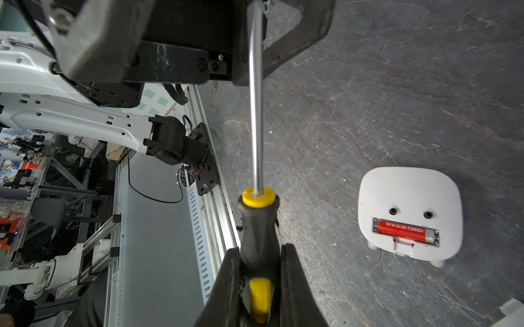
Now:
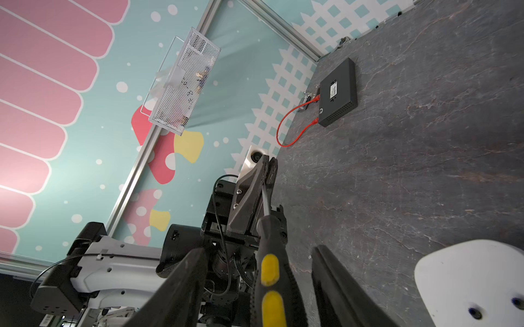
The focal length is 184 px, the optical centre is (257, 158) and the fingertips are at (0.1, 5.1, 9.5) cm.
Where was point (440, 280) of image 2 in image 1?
[382, 186]
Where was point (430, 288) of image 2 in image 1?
[372, 188]
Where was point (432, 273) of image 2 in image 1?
[381, 180]
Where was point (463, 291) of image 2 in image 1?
[395, 197]
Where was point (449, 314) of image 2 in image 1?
[374, 206]
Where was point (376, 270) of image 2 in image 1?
[327, 161]
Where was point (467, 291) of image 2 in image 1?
[397, 198]
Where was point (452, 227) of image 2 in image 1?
[411, 152]
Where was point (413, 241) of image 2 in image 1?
[372, 151]
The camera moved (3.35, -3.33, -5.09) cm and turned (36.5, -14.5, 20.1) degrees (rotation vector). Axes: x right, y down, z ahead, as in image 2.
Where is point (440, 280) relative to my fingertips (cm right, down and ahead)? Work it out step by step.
In image 1: (382, 186)
Lens distortion: small
Corrected for the turn = (382, 186) rotated by (-36.5, 14.5, -20.1) degrees = (561, 275)
Shift in x = 561 - 440 = 121 px
Pixels from centre = 561 - 257 = 304 px
Depth = (focal length * move right - pixels from centre * move ahead) / shift = (184 * 3.35 - 304 * (-5.09)) / 121 = (616.4 - (-1547.36)) / 121 = 2163.76 / 121 = 17.9 cm
Right of the camera ≈ 17.8 cm
Down from the camera ≈ 11.2 cm
From the fingertips = (right, down, depth) - fingertips = (17.8, 11.2, 17.9) - (0.1, 5.1, 9.5) = (17.7, 6.1, 8.4) cm
Between the fingers? no
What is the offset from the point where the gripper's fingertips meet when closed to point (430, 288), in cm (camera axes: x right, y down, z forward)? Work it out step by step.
In image 1: (372, 188)
Lens distortion: small
Corrected for the turn = (372, 188) rotated by (-36.5, 14.5, -20.1) degrees = (547, 284)
Shift in x = 547 - 430 = 117 px
Pixels from centre = 547 - 257 = 290 px
Depth = (focal length * move right - pixels from centre * move ahead) / shift = (184 * 3.35 - 290 * (-5.09)) / 117 = (616.4 - (-1476.1)) / 117 = 2092.5 / 117 = 17.9 cm
Right of the camera ≈ 16.8 cm
Down from the camera ≈ 11.9 cm
From the fingertips = (right, down, depth) - fingertips = (16.8, 11.9, 17.9) - (0.1, 5.1, 9.5) = (16.7, 6.8, 8.4) cm
Between the fingers? no
